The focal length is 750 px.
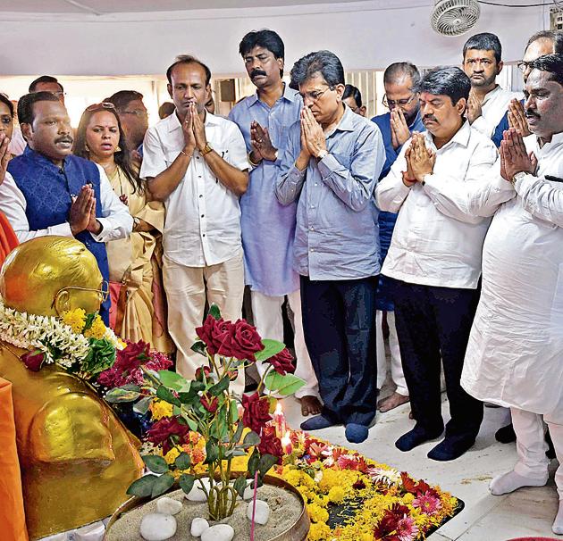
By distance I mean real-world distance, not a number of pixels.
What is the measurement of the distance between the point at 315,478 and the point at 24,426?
1.38 m

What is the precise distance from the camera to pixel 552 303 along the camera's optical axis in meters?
2.80

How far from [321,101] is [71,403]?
214 centimetres

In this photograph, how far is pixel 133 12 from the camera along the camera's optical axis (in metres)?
4.94

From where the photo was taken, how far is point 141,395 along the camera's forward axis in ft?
7.65

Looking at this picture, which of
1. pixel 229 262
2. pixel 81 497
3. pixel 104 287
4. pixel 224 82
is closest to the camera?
pixel 81 497

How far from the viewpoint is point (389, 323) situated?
4297 mm

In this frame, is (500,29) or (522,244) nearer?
(522,244)

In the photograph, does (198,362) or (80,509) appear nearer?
(80,509)

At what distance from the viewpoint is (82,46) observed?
4922 mm

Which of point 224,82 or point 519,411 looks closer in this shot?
point 519,411

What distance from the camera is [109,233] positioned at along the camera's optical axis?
11.8 feet

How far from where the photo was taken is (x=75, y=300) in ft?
6.90

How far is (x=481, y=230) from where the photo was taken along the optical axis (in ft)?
10.9

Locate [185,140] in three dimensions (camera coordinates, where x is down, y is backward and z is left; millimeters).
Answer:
(-670, -3887, 495)

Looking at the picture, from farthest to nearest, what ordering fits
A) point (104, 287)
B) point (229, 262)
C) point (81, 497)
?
point (229, 262), point (104, 287), point (81, 497)

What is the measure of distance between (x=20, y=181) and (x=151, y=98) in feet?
6.56

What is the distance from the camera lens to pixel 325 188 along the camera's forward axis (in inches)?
145

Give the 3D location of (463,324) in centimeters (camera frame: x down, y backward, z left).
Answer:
(24, -338, -82)

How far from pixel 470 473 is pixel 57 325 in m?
2.05

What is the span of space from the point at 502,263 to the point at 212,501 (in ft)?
5.21

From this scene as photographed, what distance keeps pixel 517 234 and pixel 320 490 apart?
4.12 ft

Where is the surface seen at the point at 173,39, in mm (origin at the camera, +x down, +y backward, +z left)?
(-1514, -4941, 706)
